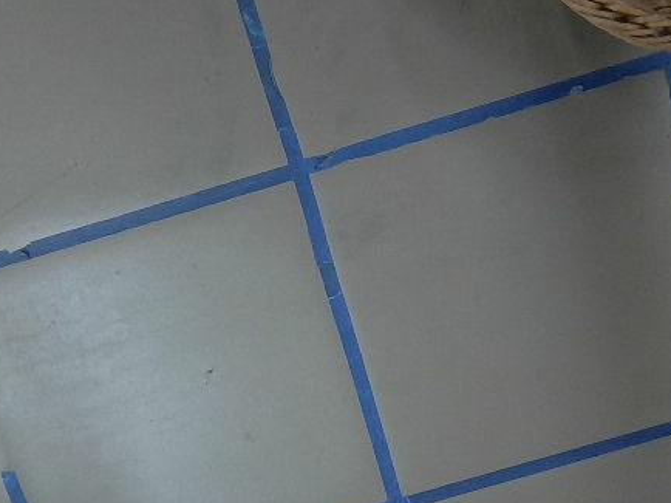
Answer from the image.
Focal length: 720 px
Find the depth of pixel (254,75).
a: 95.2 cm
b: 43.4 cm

b: 43.4 cm

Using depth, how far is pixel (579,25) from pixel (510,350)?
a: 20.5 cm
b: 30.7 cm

a: 20.5 cm

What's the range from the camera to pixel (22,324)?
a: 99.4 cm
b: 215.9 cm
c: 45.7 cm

c: 45.7 cm

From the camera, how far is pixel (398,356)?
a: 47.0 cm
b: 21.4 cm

a: 47.0 cm

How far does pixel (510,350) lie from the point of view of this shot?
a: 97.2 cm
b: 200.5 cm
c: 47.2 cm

c: 47.2 cm

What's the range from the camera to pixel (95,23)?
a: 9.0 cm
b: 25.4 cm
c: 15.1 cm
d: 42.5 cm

d: 42.5 cm

